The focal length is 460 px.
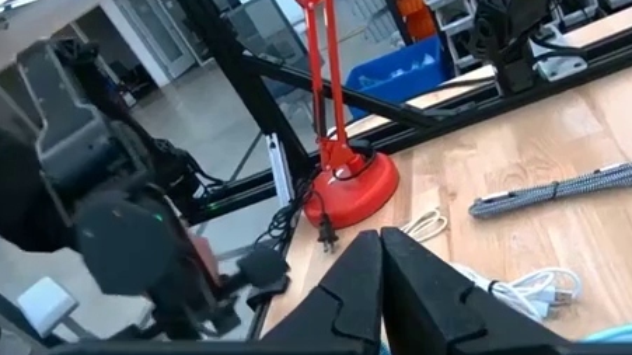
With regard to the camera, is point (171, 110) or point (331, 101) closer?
point (331, 101)

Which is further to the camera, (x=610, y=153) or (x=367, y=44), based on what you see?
(x=367, y=44)

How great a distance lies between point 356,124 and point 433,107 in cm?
17.5

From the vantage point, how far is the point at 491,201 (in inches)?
19.10

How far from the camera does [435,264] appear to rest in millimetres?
83

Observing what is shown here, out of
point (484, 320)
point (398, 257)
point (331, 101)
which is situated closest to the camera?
point (484, 320)

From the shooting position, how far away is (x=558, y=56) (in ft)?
2.030

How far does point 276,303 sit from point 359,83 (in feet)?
7.518

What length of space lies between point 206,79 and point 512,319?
531.5 centimetres

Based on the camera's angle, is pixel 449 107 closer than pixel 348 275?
No

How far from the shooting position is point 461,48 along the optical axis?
7.483ft

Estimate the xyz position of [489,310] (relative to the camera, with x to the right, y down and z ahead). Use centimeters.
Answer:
(2.5, 1.9, 6.5)

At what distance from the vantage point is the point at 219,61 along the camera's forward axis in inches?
26.40

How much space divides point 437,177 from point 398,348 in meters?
0.533

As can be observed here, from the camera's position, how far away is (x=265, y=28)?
340.7 cm

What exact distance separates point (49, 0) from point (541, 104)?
18.137ft

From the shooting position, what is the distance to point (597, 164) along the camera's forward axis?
0.466 metres

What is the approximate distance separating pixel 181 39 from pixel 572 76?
4998mm

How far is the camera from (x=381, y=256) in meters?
0.087

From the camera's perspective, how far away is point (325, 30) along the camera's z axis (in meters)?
0.597

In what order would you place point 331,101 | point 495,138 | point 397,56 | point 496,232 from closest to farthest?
point 496,232, point 495,138, point 331,101, point 397,56

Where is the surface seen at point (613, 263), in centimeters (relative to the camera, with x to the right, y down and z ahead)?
(24.8, 7.1, 36.8)

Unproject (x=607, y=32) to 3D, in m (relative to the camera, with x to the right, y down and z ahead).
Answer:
(0.433, -0.214, 0.650)
